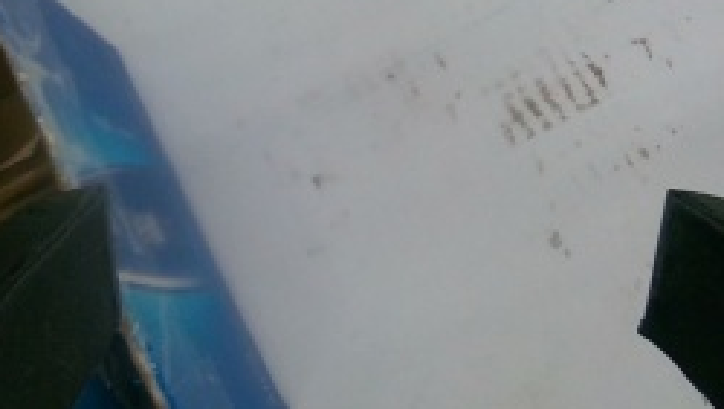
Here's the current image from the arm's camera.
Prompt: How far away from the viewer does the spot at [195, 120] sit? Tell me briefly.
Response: Somewhere near 0.369 m.

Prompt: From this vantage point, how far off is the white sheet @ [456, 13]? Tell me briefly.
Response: About 0.381 m.

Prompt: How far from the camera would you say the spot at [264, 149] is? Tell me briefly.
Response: 0.371 m or so.

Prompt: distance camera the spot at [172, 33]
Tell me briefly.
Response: It's 0.369 m away.

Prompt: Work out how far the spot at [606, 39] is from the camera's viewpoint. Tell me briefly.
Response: I'd say 0.386 m.

